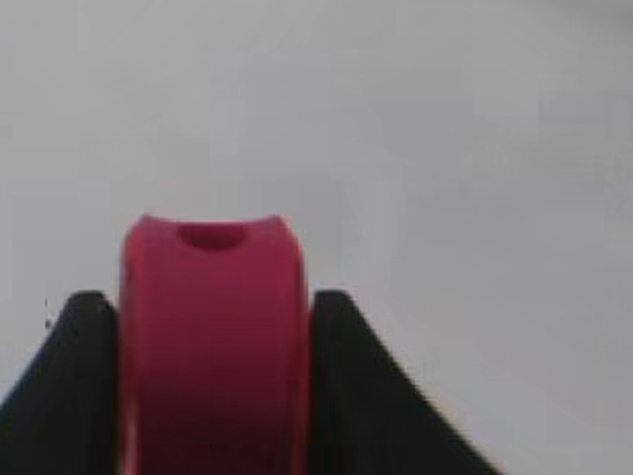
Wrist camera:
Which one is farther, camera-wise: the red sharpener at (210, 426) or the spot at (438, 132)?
spot at (438, 132)
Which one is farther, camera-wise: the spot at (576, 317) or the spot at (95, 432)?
spot at (576, 317)
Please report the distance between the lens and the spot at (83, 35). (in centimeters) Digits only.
23.0
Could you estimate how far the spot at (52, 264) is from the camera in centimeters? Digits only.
25.3
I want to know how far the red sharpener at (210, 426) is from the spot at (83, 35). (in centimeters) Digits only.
15.0
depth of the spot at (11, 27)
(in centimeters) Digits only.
23.1
